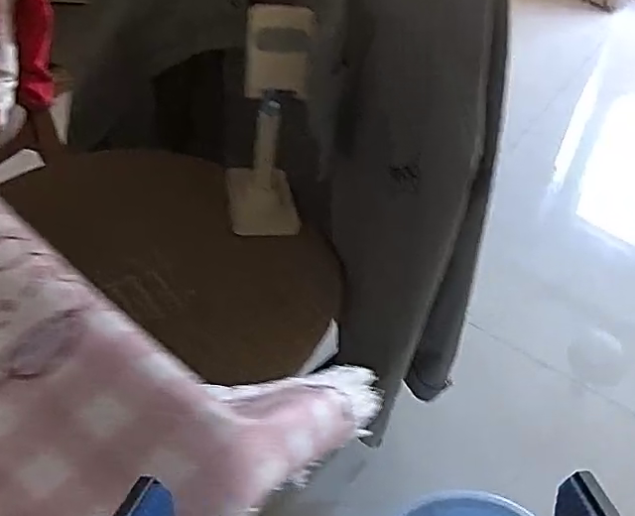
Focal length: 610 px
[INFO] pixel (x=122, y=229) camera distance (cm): 65.5
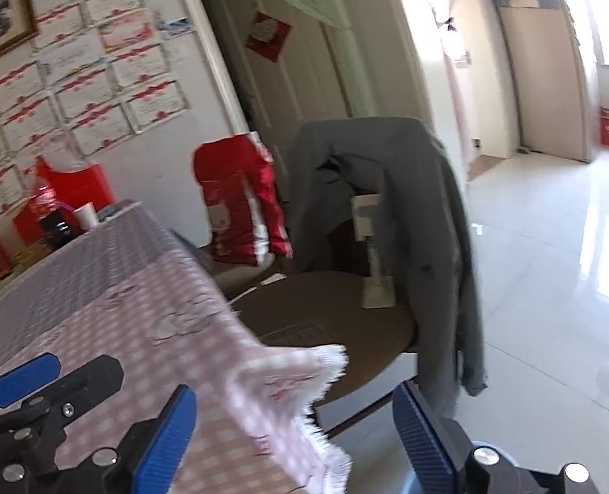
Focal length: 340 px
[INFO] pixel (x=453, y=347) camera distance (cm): 59.6
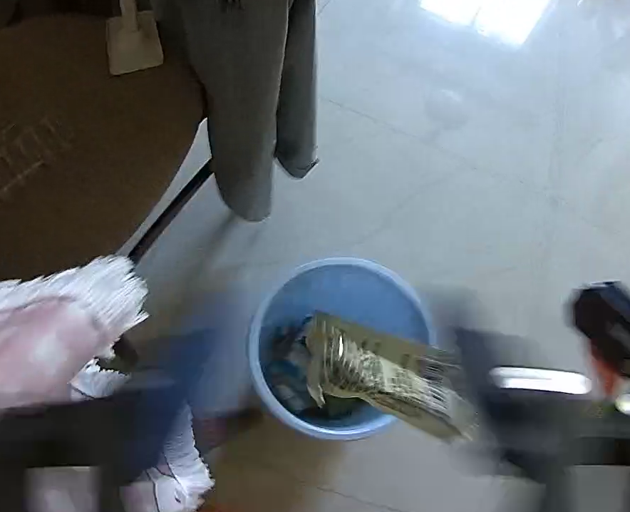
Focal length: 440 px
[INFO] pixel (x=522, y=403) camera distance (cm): 7.8
